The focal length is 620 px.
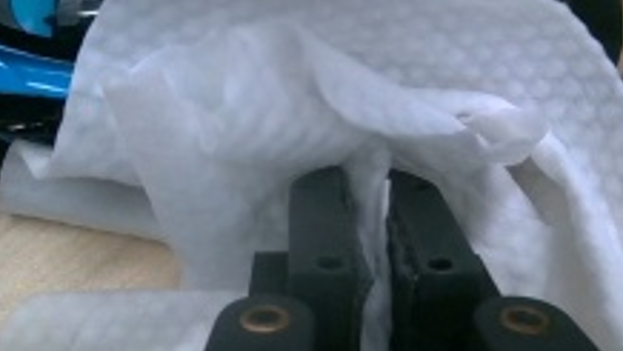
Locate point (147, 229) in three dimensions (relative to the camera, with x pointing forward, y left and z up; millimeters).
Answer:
(103, 27, -9)

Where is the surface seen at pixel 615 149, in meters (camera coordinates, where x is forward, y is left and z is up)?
(0.082, -0.040, 0.003)

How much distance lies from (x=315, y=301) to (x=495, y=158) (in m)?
0.03

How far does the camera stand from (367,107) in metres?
0.08

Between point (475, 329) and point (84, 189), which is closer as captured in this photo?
point (475, 329)

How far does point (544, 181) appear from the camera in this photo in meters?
0.09

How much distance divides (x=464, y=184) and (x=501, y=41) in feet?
0.07

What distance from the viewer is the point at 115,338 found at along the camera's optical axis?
9.1 centimetres

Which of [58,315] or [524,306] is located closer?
[524,306]

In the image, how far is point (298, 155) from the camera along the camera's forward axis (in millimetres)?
85

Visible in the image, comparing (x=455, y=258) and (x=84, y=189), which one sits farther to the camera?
(x=84, y=189)

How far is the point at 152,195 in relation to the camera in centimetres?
8.6

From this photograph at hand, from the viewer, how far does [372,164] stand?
0.284 ft

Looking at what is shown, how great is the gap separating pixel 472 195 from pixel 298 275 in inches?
1.28

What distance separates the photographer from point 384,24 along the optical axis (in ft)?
0.27

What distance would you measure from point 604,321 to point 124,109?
6.8cm

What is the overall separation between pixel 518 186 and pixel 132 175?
0.180ft

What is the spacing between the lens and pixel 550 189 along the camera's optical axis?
0.277 feet

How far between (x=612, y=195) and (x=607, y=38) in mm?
44

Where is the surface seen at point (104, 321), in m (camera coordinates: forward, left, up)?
(0.093, 0.031, -0.022)

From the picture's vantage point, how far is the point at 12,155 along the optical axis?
10.1 centimetres
